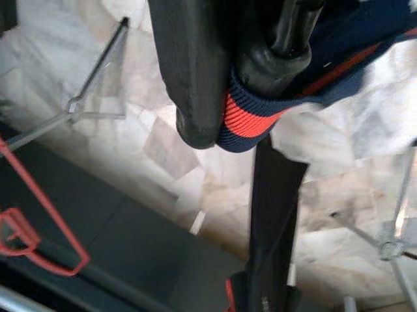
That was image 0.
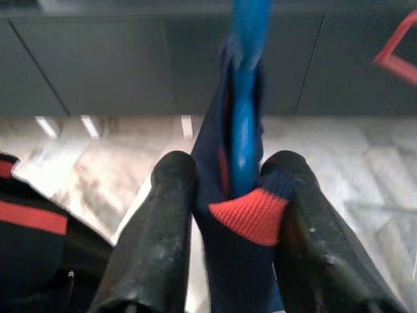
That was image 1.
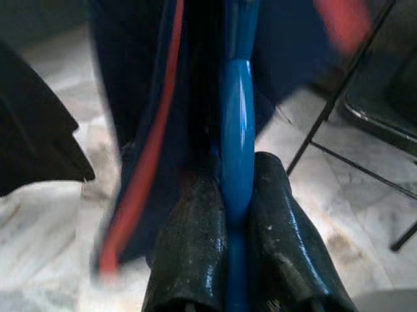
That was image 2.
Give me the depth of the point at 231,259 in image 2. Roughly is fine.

67 mm.

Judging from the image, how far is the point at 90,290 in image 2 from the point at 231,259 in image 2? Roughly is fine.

805 mm.

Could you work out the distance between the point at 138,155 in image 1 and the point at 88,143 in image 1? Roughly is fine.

203 mm.

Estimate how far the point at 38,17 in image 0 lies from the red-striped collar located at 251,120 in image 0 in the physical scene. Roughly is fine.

1256 mm.

